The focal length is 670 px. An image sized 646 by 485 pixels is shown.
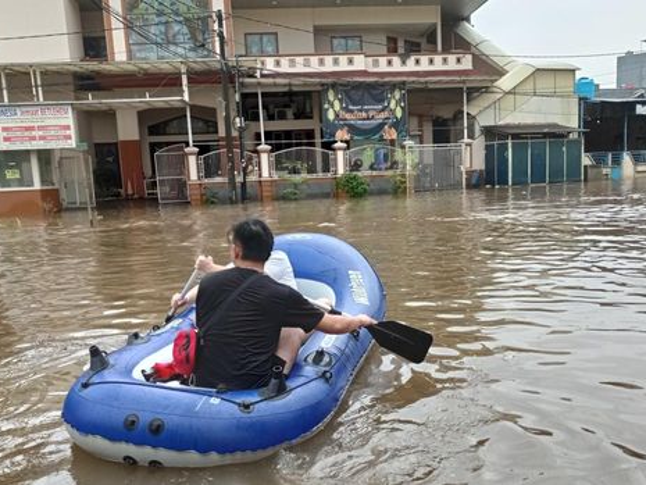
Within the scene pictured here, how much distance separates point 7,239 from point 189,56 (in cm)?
1184

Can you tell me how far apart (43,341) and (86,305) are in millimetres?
1482

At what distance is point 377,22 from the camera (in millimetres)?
28548

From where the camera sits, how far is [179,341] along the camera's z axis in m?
3.94

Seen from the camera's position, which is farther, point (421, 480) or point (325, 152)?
point (325, 152)

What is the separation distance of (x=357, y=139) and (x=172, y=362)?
2304 cm

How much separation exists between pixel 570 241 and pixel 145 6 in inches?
746

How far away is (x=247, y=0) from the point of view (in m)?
26.9

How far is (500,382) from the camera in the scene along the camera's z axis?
4.57 metres

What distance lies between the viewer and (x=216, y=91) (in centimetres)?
2617

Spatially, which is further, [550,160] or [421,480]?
[550,160]

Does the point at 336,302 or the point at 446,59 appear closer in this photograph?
the point at 336,302

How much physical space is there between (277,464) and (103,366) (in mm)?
1163

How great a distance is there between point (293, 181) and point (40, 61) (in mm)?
9615

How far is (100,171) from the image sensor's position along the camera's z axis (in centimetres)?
2762

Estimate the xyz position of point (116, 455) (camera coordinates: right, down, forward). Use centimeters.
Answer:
(-107, 110, 354)

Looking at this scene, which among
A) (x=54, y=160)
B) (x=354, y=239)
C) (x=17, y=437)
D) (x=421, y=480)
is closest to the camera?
(x=421, y=480)

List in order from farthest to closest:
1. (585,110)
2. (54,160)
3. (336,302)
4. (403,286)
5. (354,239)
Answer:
(585,110)
(54,160)
(354,239)
(403,286)
(336,302)

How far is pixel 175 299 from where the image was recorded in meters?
4.84

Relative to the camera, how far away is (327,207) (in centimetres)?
1966

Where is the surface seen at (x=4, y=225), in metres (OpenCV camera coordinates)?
(-8.29, -0.43, 17.98)

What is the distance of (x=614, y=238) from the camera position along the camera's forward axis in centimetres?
1081

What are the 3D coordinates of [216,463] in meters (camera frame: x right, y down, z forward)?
(-0.55, 1.14, 3.50)
